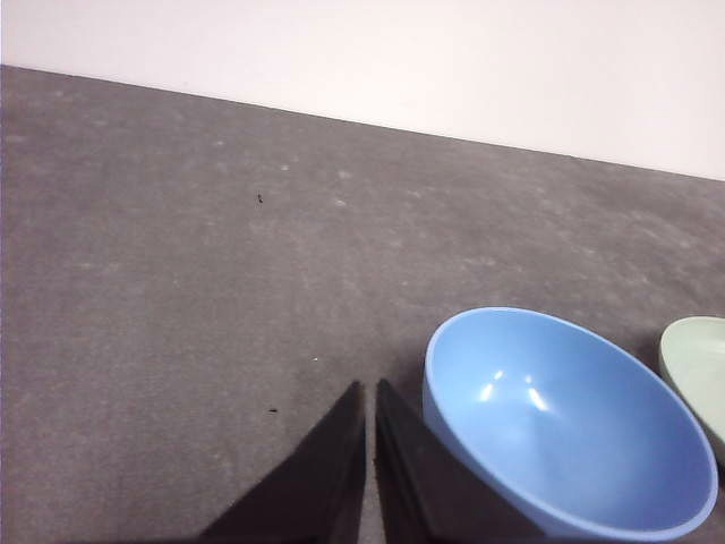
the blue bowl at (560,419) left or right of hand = right
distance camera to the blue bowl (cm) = 30
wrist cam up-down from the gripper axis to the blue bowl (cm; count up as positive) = -11
